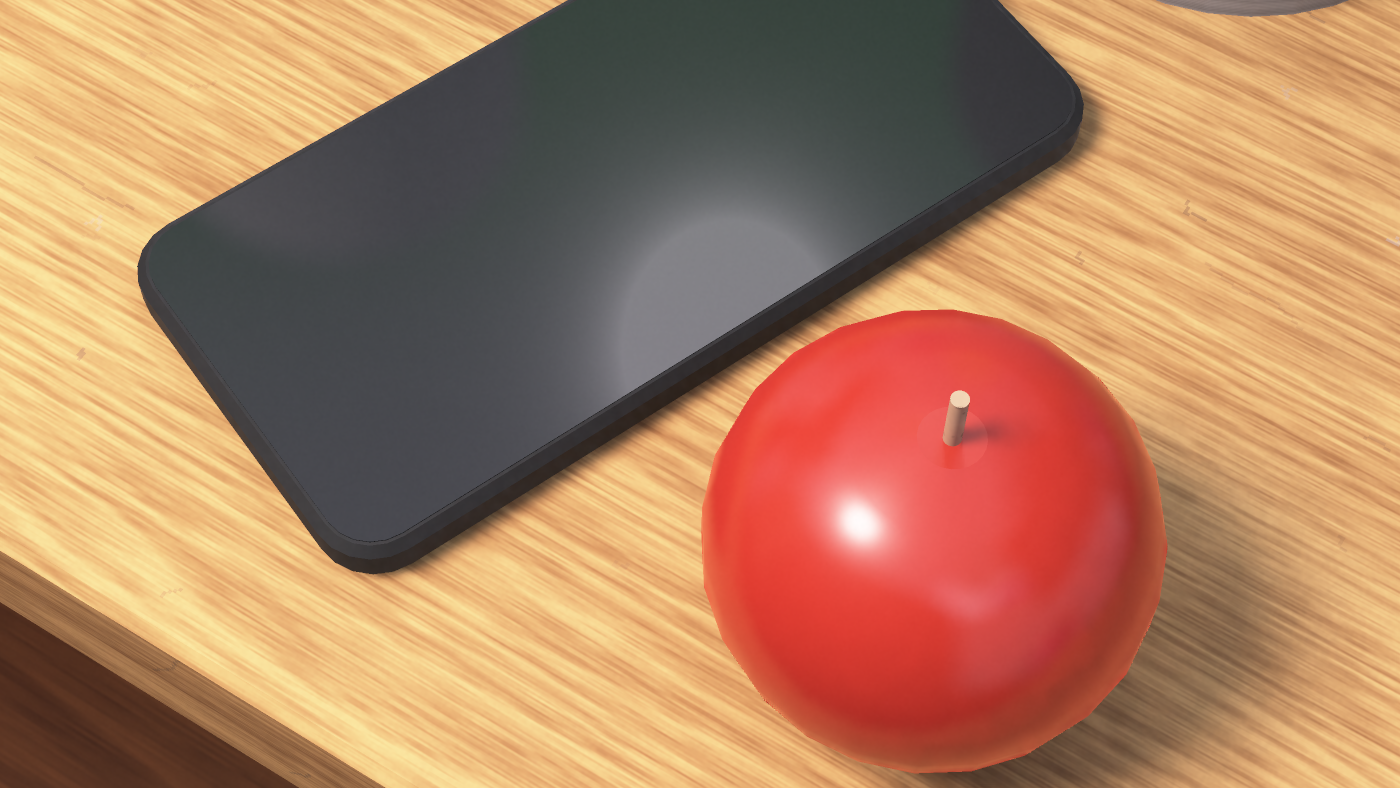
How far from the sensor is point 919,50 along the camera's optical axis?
17.48 inches

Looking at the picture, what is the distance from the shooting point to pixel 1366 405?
422 millimetres

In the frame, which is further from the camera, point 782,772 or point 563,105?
point 563,105

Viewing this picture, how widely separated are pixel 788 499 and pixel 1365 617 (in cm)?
10.3

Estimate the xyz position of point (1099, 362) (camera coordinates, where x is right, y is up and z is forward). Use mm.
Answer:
(62, 5, 425)

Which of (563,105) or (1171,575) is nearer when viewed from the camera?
(1171,575)

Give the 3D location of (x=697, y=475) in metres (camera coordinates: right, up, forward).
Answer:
(0.000, -0.012, 0.414)

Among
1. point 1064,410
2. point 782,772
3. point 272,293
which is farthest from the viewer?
point 272,293

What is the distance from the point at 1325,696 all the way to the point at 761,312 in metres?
0.102

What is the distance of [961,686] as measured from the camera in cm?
35.0

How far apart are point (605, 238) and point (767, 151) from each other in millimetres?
30

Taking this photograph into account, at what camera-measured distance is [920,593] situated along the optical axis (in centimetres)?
34.6

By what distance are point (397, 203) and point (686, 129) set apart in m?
0.048

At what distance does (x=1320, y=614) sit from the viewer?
40.5 cm

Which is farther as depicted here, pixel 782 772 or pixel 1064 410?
pixel 782 772

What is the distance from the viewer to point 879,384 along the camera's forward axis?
14.04 inches

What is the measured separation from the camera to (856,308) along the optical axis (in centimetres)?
42.9

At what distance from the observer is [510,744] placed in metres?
0.392

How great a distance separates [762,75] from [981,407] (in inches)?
4.16

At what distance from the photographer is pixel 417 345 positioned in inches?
16.35

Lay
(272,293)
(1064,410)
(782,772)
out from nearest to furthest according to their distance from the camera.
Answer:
(1064,410) → (782,772) → (272,293)

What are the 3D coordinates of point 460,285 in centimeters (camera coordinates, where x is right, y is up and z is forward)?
(-3.7, 1.7, 42.1)

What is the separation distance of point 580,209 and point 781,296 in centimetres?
3.5
